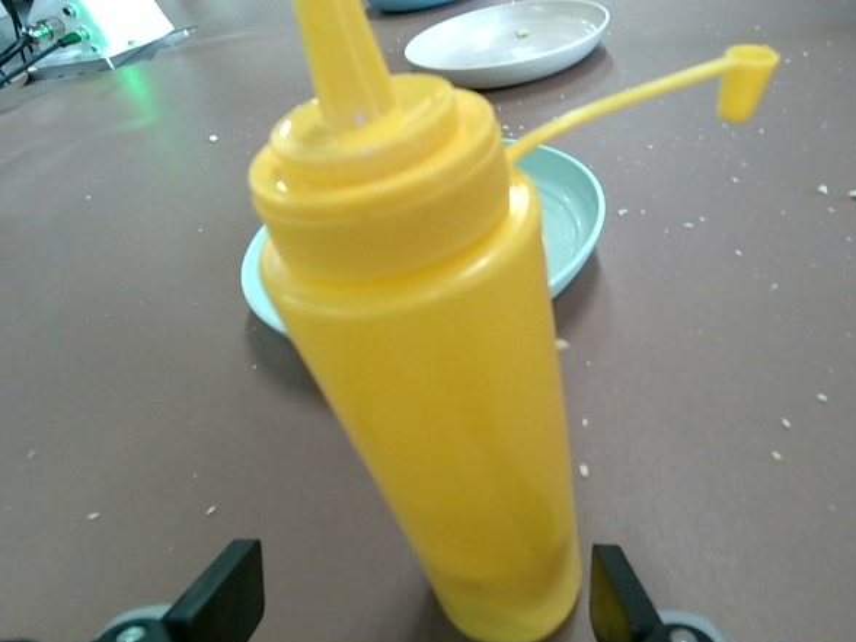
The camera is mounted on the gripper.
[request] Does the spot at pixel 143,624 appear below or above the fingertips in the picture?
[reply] In the picture, the spot at pixel 143,624 is below the fingertips.
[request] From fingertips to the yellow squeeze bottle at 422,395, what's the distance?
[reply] The fingertips are 9.0 cm from the yellow squeeze bottle at 422,395.
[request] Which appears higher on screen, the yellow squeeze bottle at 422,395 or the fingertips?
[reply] The yellow squeeze bottle at 422,395 is higher in the photo.
